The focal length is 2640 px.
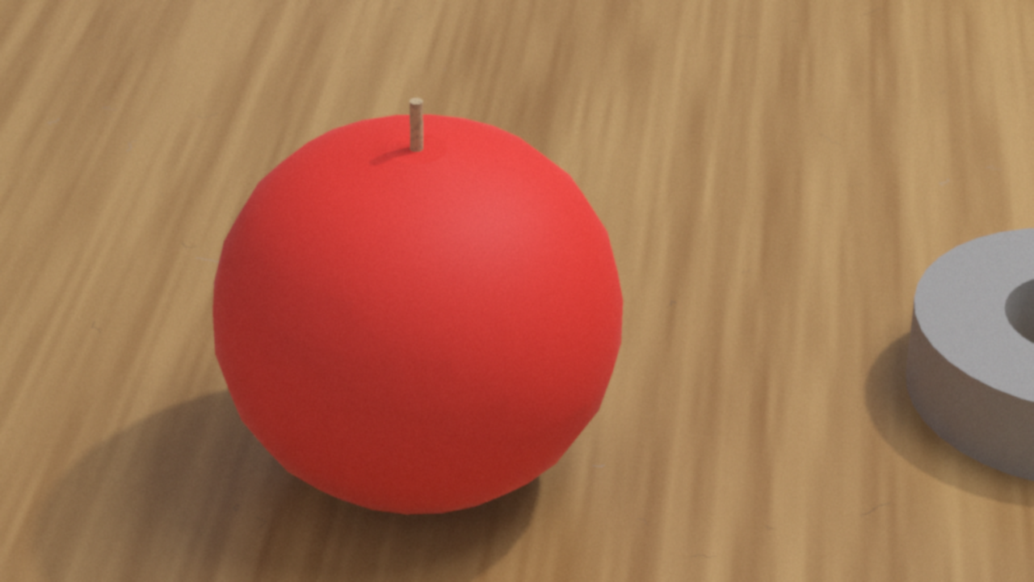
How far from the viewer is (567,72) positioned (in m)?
0.676

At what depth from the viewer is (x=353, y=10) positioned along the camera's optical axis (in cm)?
70.4

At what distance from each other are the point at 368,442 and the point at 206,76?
8.30 inches

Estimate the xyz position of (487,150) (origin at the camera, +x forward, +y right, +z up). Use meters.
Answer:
(0.498, -0.006, 0.026)

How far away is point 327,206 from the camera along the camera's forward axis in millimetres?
486

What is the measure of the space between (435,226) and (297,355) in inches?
1.36

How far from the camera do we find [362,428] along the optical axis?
1.586ft

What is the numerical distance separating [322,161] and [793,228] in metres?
0.155

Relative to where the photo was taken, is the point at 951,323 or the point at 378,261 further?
the point at 951,323

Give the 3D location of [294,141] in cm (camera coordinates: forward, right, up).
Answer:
(64.5, -5.4, 3.7)

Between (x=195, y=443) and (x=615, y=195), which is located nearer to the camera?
(x=195, y=443)

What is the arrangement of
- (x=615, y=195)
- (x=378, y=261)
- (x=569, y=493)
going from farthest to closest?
(x=615, y=195), (x=569, y=493), (x=378, y=261)

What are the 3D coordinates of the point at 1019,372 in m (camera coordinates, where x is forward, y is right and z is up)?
(0.533, 0.102, -0.016)

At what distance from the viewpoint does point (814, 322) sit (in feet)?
1.906

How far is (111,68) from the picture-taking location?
675 mm

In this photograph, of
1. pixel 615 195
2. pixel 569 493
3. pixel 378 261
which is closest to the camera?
pixel 378 261

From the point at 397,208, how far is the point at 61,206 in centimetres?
16.0

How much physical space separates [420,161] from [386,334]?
3.6cm

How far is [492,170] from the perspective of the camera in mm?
493

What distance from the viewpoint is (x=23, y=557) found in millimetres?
509

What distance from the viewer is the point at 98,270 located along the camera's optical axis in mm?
595

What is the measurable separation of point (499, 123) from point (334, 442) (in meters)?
0.183
